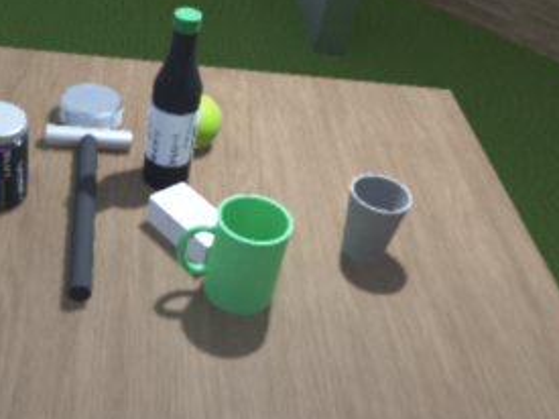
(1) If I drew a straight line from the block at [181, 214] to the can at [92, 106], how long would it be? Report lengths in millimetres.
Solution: 243
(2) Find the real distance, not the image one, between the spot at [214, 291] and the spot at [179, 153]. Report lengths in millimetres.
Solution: 198
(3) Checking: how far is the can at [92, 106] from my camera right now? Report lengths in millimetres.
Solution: 1098
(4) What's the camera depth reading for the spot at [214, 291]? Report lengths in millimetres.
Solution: 901
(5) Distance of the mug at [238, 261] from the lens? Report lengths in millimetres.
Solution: 861
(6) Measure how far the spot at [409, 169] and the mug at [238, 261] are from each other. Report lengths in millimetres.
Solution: 412
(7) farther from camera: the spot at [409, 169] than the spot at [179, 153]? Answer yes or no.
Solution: yes
